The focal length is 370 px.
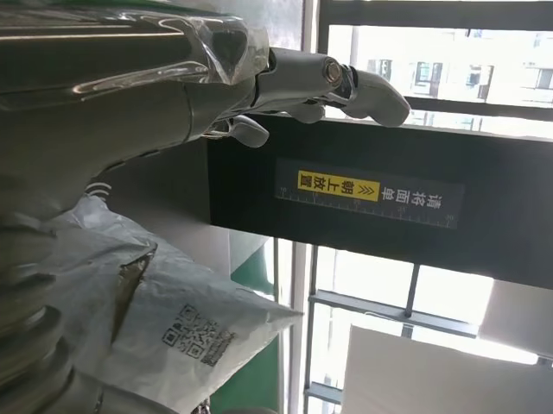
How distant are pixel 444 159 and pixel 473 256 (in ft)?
0.324

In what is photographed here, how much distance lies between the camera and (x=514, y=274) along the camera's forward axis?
329mm

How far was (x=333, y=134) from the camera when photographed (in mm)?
371

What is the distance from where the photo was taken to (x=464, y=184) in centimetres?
32.7

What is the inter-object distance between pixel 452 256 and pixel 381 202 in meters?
0.087

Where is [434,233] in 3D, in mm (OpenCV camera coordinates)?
(155, 26, 350)

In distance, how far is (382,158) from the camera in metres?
0.354

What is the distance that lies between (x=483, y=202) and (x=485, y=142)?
54 mm

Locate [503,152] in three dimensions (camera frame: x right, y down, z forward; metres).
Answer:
(0.200, -0.049, 0.309)

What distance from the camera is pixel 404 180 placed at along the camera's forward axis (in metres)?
0.349

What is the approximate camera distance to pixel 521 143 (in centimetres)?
30.2

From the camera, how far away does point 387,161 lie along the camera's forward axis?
1.157 ft

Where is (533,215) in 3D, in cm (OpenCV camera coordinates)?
(23.0, 0.7, 31.0)

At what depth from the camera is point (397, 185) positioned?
35.3 cm

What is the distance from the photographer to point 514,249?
323mm
